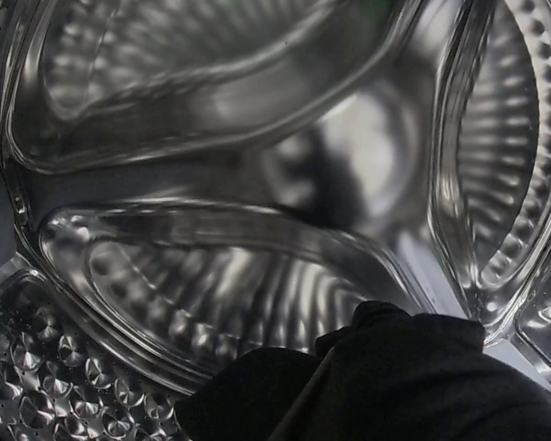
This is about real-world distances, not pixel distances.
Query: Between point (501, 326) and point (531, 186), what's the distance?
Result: Close to 155 mm.
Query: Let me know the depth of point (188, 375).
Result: Maybe 243 mm.
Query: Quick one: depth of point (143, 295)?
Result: 231 mm from the camera.
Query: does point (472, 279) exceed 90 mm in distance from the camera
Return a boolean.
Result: true
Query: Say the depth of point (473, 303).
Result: It's about 219 mm away.
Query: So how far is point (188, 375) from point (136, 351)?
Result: roughly 50 mm
